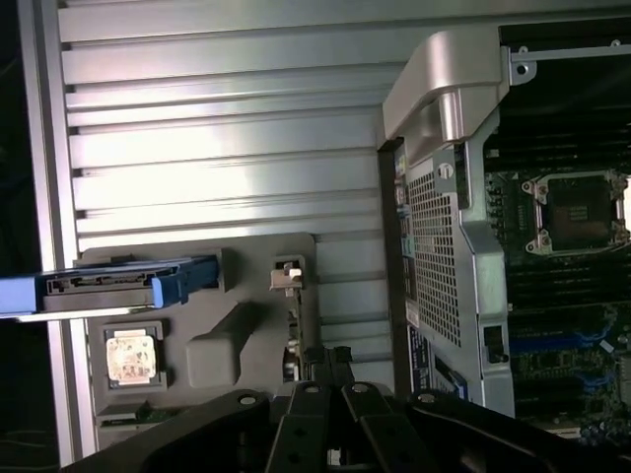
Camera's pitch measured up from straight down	1 deg
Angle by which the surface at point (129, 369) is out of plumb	88 deg
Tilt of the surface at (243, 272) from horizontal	7 deg
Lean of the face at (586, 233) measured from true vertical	89 deg
